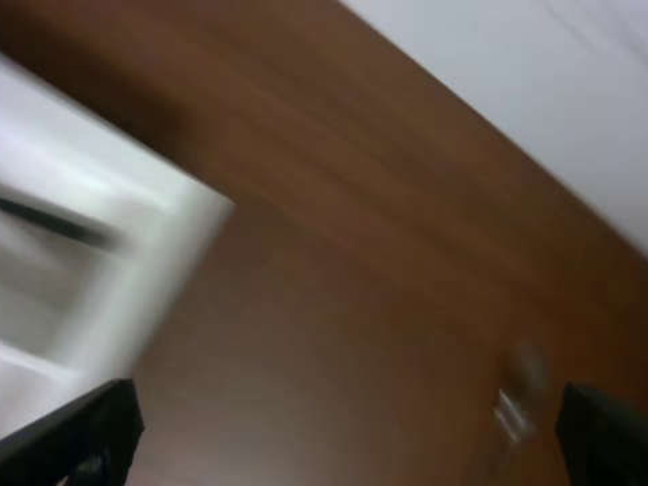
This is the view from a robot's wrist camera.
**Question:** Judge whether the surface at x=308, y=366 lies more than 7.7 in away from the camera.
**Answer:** yes

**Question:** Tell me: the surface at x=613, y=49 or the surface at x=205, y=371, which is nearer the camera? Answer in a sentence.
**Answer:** Comparing the surface at x=613, y=49 and the surface at x=205, y=371, the smaller distance from the camera belongs to the surface at x=613, y=49.

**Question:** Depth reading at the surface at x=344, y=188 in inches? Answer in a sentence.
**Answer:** The range from the camera to the surface at x=344, y=188 is 12.4 in.

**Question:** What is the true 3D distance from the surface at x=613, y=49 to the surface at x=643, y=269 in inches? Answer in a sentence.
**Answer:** As the crow flies, the surface at x=613, y=49 to the surface at x=643, y=269 is 10.5 in.

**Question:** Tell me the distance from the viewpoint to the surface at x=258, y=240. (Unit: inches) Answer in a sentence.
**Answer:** The z-distance from the camera to the surface at x=258, y=240 is 11.7 in.

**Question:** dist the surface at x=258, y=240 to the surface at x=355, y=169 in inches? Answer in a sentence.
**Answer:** A string stretched from the surface at x=258, y=240 to the surface at x=355, y=169 would measure 3.4 in.

